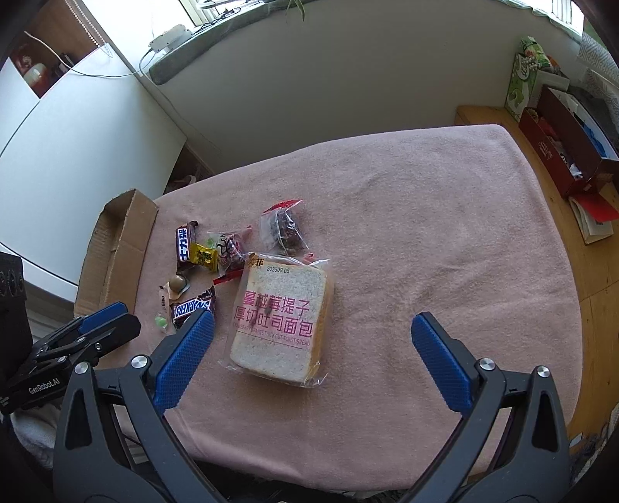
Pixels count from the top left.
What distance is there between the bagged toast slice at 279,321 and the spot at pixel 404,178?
Estimated: 20.0 cm.
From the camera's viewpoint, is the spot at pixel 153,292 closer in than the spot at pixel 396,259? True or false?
False
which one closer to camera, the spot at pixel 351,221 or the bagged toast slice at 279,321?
It's the bagged toast slice at 279,321.
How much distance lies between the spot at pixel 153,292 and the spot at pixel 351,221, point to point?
That's roughly 30.6 cm.
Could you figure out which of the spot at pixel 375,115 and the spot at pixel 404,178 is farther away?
That's the spot at pixel 375,115.
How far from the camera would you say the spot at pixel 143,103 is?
Estimated at 52.0 cm.
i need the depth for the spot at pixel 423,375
It's about 16.1 cm away.
